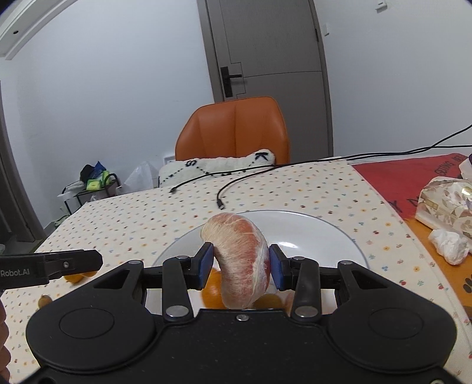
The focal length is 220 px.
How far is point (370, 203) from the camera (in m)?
0.30
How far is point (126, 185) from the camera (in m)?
1.54
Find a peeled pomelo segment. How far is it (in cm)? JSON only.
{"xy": [240, 257], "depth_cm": 12.3}
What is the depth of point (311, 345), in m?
0.04
